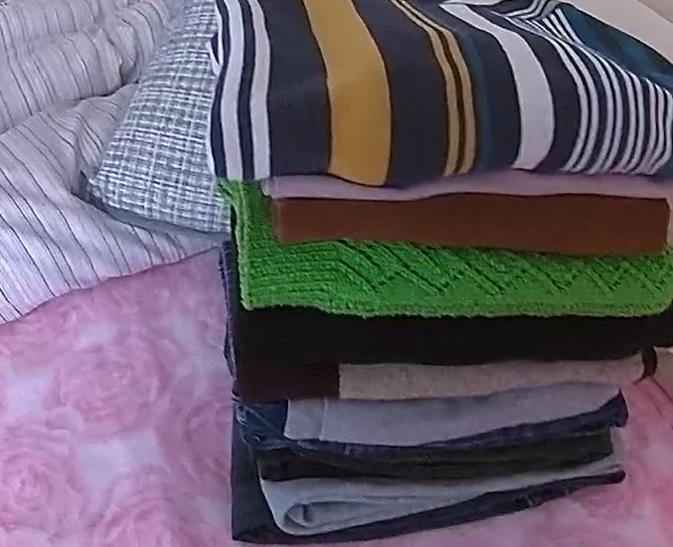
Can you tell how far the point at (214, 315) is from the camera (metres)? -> 0.76 metres.
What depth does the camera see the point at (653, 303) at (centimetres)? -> 46 centimetres.
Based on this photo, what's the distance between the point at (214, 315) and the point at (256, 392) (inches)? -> 12 inches.
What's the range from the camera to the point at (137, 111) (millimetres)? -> 748 millimetres.
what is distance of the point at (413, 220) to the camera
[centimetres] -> 42 centimetres.
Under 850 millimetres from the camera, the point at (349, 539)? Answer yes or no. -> Yes.
